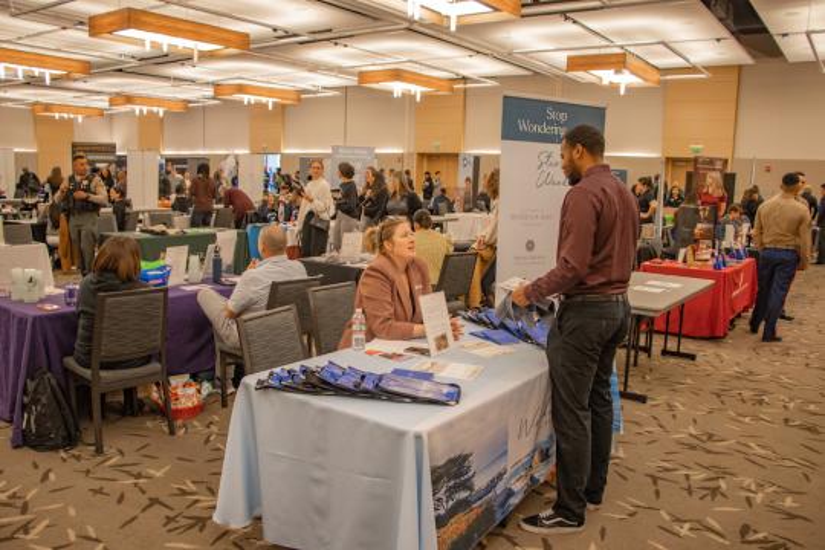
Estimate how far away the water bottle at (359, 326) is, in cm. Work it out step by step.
Edges: (358, 308), (358, 349)
True size ≈ 17.8 cm
Apparent size = 349 - 308 = 41 px
Focal length ≈ 680 px
Depth = focal length × true size / apparent size = 680 × 17.8 / 41 = 295.2 cm
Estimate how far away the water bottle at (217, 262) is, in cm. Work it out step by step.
Edges: (217, 244), (217, 284)
True size ≈ 28.2 cm
Apparent size = 284 - 244 = 40 px
Depth = focal length × true size / apparent size = 680 × 28.2 / 40 = 479.4 cm
